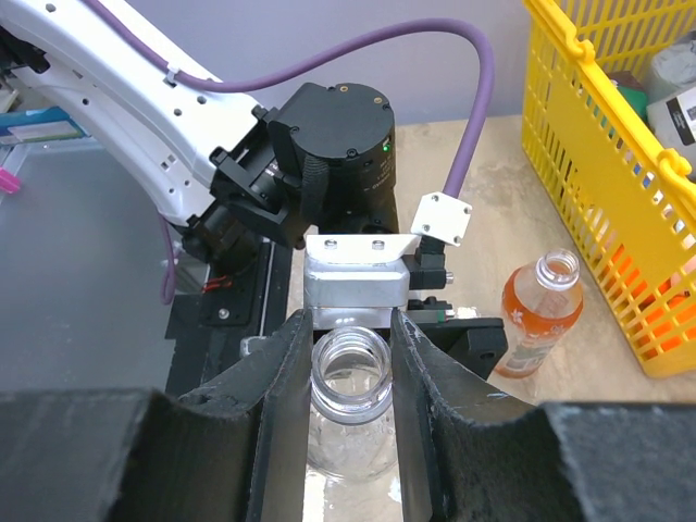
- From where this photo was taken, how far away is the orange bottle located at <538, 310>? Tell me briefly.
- Roughly 14 in from the viewpoint.
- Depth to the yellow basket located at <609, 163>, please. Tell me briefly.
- I'd say 16 in.
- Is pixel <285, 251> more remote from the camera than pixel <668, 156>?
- Yes
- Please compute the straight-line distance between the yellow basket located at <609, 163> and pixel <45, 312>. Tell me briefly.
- Estimated: 29 in.
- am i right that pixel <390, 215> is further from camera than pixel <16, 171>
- No
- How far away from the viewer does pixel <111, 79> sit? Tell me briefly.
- Approximately 11 in.
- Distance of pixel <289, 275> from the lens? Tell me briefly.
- The camera is 24 in from pixel <289, 275>.
